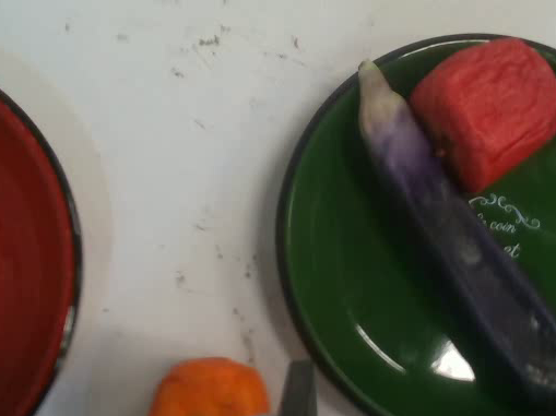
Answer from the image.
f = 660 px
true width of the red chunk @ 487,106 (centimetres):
6.7
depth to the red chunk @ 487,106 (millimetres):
324
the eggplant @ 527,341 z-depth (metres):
0.331
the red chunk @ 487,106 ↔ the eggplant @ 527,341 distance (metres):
0.118
